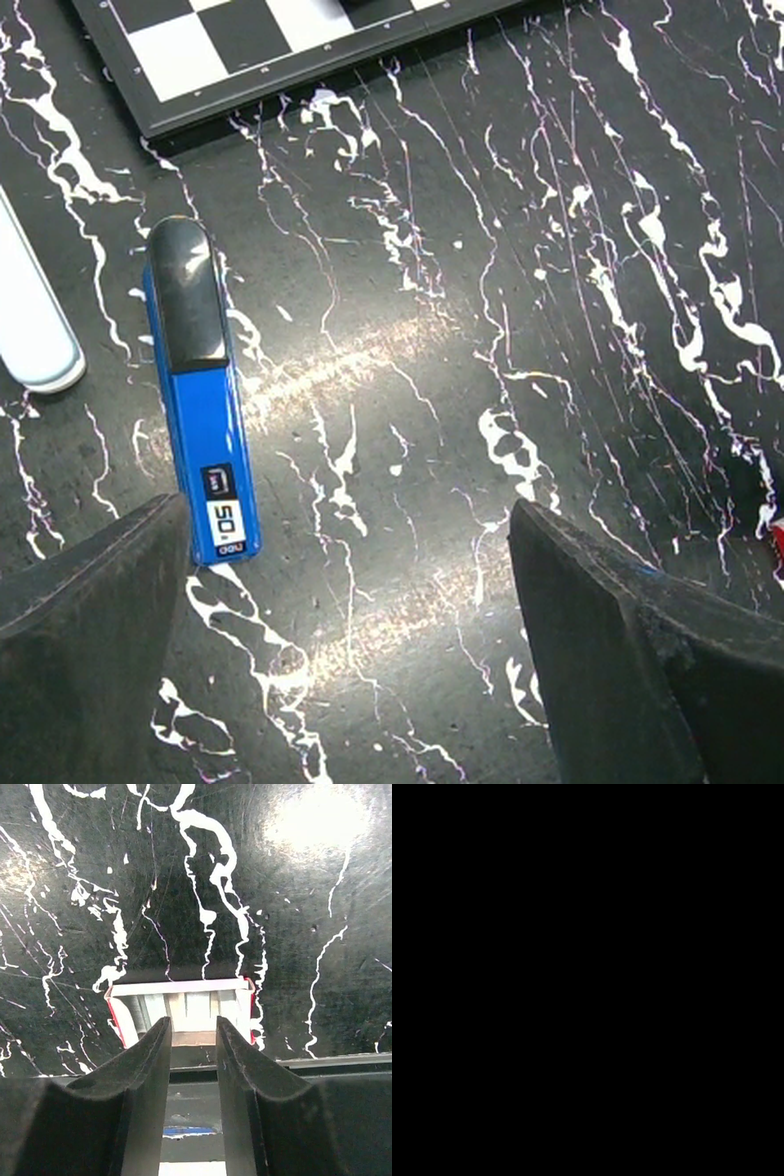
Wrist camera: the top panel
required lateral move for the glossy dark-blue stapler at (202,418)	Left
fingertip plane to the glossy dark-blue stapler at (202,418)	10.6 cm
